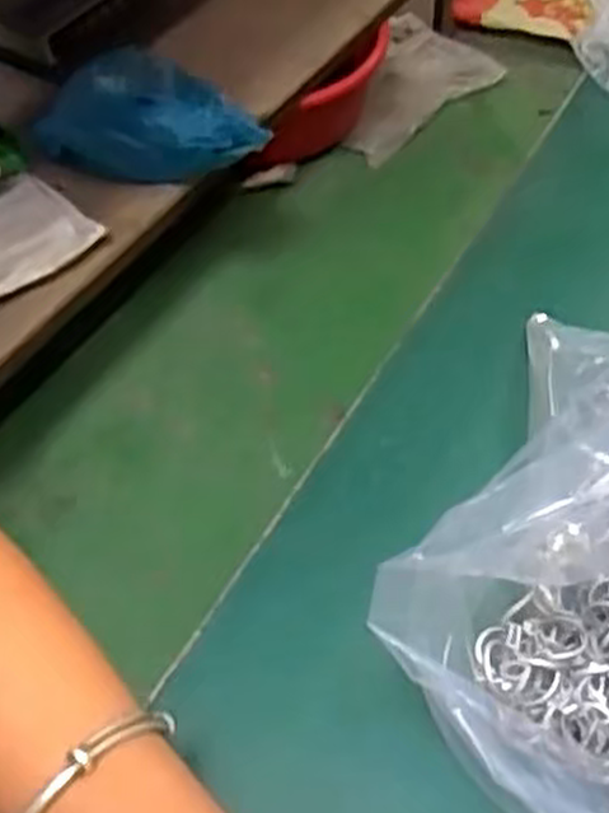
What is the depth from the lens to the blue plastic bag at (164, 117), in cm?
125.7
